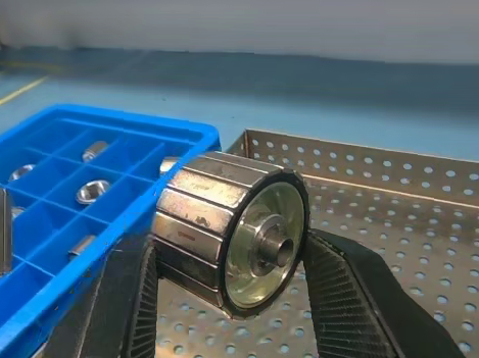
> In the real world, how wide is the metal roller seen at (231, 221)?
A) 27 mm
B) 38 mm
B) 38 mm
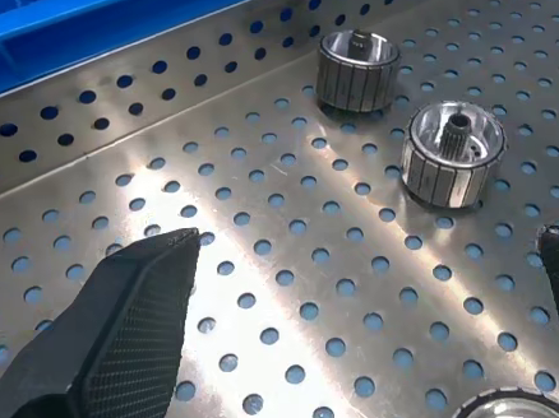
> In the real world, how wide is the shiny ribbed metal roller seen at (357, 59)?
A) 12 mm
B) 21 mm
C) 61 mm
D) 36 mm
D) 36 mm
